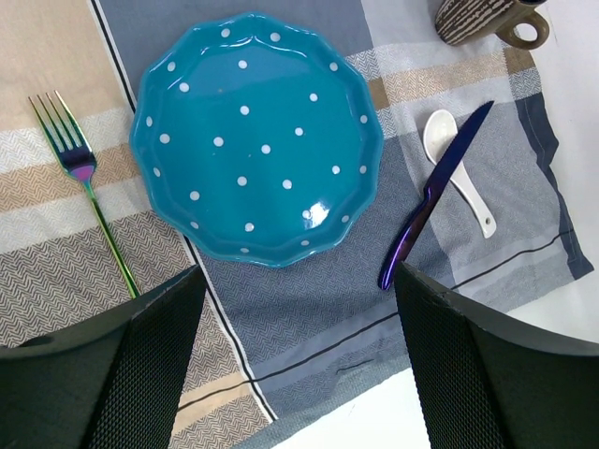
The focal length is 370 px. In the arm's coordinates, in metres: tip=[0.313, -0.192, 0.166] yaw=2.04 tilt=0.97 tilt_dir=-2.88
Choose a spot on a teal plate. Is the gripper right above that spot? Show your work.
Teal plate: pixel (256, 139)
Going straight down, the gripper lands at: (251, 260)
Offset right in the picture ≈ 0.006 m
Offset up in the picture ≈ 0.099 m
Picture right, in the arm's axes = (cos(yaw), sin(yaw)) = (cos(2.04), sin(2.04)) = (-0.452, 0.892)
Picture up, in the arm's axes = (-sin(yaw), cos(yaw)) = (-0.892, -0.452)
Move = offset right · picture right + offset up · picture up = 0.006 · (-0.452, 0.892) + 0.099 · (-0.892, -0.452) = (-0.091, -0.039) m
Target = tip + move = (0.313, -0.192) + (-0.091, -0.039) = (0.222, -0.231) m
Distance to move = √((-0.091)² + (-0.039)²) = 0.099 m
Lined up (within 0.02 m)? 0.099 ≥ 0.02, so no
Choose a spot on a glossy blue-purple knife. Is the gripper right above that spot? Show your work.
Glossy blue-purple knife: pixel (445, 167)
Going straight down, the gripper lands at: (251, 260)
Offset right in the picture ≈ 0.191 m
Offset up in the picture ≈ 0.086 m
Picture right, in the arm's axes = (cos(yaw), sin(yaw)) = (cos(2.04), sin(2.04)) = (-0.452, 0.892)
Picture up, in the arm's axes = (-sin(yaw), cos(yaw)) = (-0.892, -0.452)
Move = offset right · picture right + offset up · picture up = 0.191 · (-0.452, 0.892) + 0.086 · (-0.892, -0.452) = (-0.163, 0.132) m
Target = tip + move = (0.313, -0.192) + (-0.163, 0.132) = (0.150, -0.060) m
Distance to move = √((-0.163)² + 0.132²) = 0.210 m
Lined up (within 0.02 m)? 0.210 ≥ 0.02, so no
